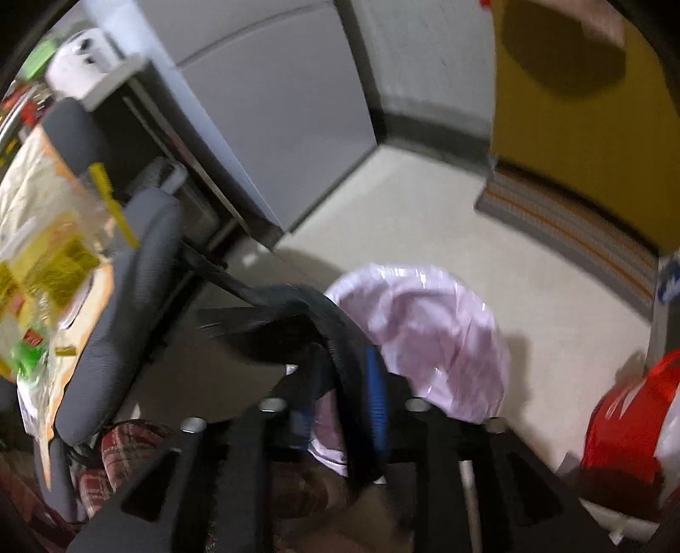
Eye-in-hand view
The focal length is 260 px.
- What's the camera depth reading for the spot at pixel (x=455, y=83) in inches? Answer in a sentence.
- The camera sees the spot at pixel (x=455, y=83) at a depth of 21.5 inches.
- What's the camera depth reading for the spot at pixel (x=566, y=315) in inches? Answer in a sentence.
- The camera sees the spot at pixel (x=566, y=315) at a depth of 18.7 inches.
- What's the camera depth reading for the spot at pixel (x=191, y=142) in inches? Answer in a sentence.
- The camera sees the spot at pixel (x=191, y=142) at a depth of 22.5 inches.
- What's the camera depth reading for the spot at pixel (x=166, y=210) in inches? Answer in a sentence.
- The camera sees the spot at pixel (x=166, y=210) at a depth of 9.6 inches.
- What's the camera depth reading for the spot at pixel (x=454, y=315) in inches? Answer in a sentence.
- The camera sees the spot at pixel (x=454, y=315) at a depth of 12.9 inches.
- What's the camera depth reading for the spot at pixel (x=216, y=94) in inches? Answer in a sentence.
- The camera sees the spot at pixel (x=216, y=94) at a depth of 15.7 inches.
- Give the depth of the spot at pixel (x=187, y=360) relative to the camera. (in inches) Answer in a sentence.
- The camera sees the spot at pixel (x=187, y=360) at a depth of 28.1 inches.
